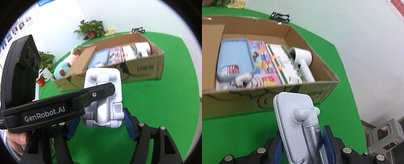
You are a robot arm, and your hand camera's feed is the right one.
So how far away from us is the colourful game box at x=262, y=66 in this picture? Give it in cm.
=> 23.4 centimeters.
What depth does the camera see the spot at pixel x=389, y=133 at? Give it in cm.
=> Looks like 113.7 centimeters.
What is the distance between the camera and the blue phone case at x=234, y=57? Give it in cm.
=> Looks like 21.5 centimeters.
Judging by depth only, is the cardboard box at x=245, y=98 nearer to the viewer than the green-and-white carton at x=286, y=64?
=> yes
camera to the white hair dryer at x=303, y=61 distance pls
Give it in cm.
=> Around 30.6 centimeters.
